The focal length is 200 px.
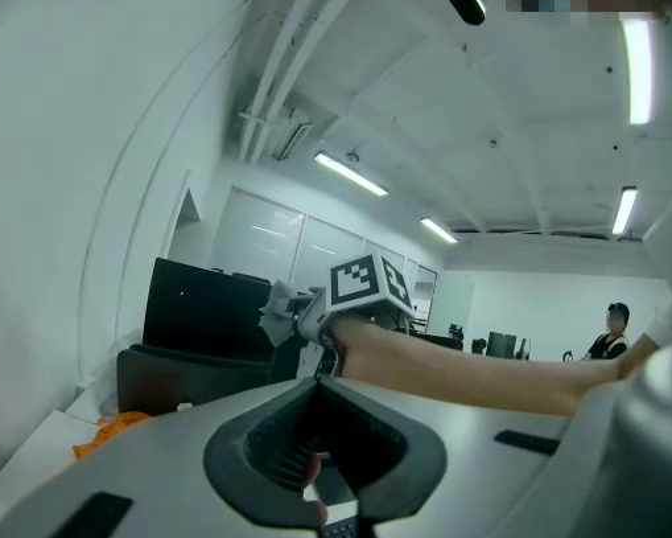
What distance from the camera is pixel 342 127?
267.9 cm

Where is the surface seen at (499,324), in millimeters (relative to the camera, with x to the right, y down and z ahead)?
(3494, 1109, 3559)

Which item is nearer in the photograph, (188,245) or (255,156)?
(188,245)

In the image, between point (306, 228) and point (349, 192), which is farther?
point (349, 192)

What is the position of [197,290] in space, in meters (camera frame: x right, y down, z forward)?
(-0.370, 0.053, 0.459)

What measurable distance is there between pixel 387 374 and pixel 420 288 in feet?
16.070

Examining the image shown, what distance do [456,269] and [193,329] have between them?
5519mm

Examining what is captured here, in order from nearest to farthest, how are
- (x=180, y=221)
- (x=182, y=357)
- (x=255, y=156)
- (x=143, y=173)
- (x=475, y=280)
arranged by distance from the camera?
1. (x=182, y=357)
2. (x=143, y=173)
3. (x=180, y=221)
4. (x=255, y=156)
5. (x=475, y=280)

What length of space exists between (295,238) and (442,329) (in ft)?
13.365

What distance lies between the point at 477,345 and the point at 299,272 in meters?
3.042

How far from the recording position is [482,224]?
419.2 cm

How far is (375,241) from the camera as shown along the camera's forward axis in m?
3.852

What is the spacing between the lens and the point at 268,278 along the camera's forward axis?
2773 mm

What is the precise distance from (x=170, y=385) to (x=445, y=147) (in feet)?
12.027

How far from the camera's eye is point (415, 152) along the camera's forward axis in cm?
280.4

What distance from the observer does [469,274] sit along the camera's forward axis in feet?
14.587

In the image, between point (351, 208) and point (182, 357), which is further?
point (351, 208)

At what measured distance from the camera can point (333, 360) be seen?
201 millimetres

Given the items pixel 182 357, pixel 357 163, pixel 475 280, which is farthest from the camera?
pixel 475 280

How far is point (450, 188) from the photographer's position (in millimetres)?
3340

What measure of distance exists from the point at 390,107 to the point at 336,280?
9.677 ft

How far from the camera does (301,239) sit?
10.006ft

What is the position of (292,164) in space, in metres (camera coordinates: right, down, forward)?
(-0.668, -1.681, 2.969)
